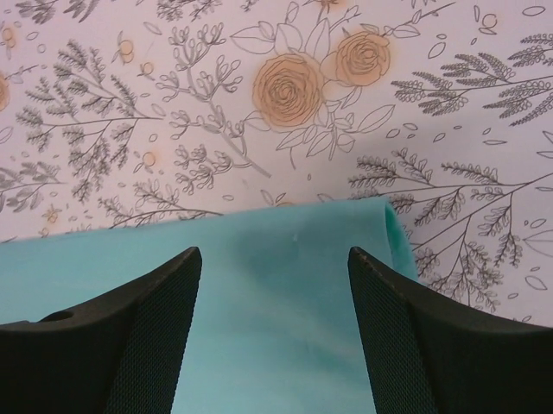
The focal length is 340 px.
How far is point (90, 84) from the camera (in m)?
0.22
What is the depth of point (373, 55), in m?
0.17
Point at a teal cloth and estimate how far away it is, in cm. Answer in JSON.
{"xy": [273, 347], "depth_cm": 20.4}
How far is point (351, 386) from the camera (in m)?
0.19
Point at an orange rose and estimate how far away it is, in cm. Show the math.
Position in the image: (359, 60)
Opposite edges: (325, 59), (389, 59)
Apparent span = 389 − 325 = 64 px
True span ≈ 3.1 cm
Depth = focal length × true span / apparent span = 340 × 3.1 / 64 = 16.5 cm
